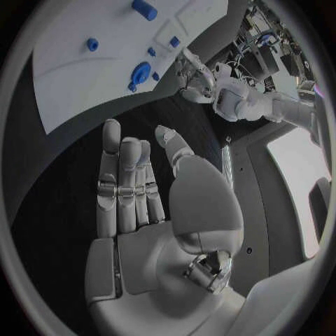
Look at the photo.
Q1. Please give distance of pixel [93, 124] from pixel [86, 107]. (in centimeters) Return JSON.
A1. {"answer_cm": 9.6}

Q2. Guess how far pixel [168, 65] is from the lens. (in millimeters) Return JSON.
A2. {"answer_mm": 272}

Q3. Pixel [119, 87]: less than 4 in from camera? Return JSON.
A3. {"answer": false}

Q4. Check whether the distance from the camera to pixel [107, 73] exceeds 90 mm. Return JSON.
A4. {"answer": true}

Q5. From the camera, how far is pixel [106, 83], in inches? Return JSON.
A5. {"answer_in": 5.9}

